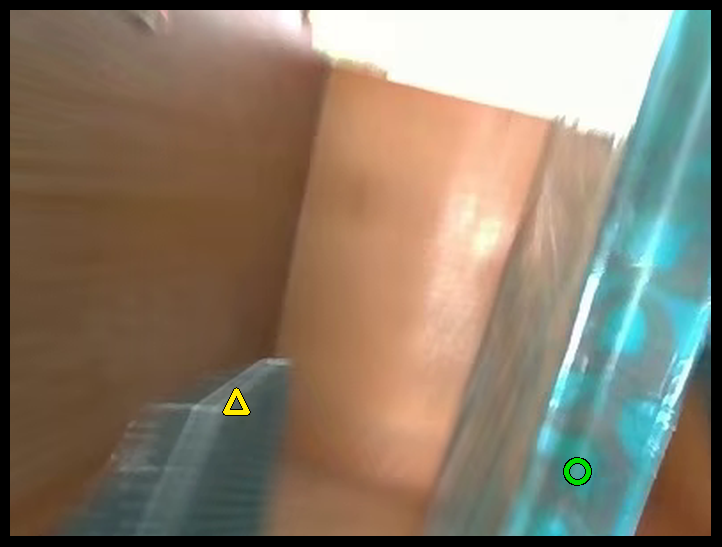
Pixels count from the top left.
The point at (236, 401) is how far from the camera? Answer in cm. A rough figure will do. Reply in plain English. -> Looks like 8 centimetres.
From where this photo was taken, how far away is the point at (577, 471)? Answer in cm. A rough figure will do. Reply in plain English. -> About 8 centimetres from the camera.
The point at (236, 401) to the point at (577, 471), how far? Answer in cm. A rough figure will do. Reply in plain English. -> Best guess: 4 centimetres.
